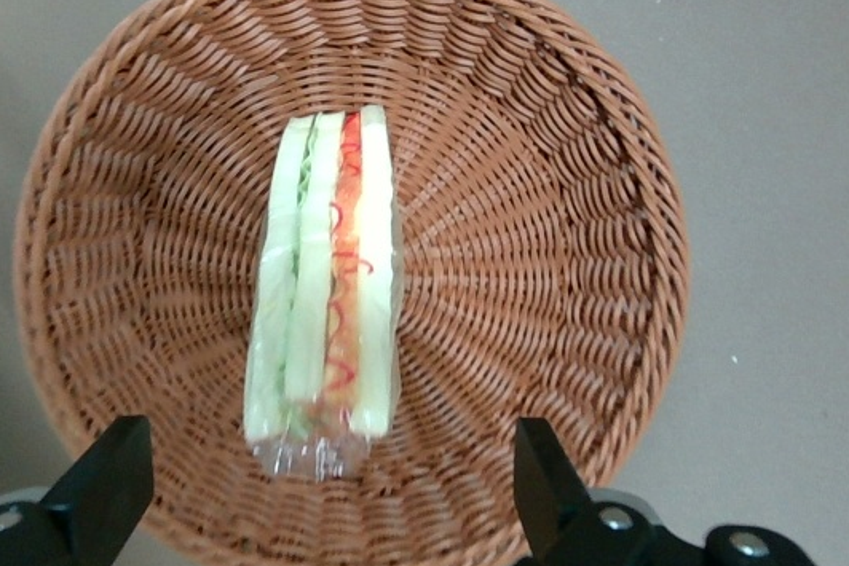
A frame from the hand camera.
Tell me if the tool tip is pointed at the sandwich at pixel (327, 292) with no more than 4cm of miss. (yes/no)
Yes
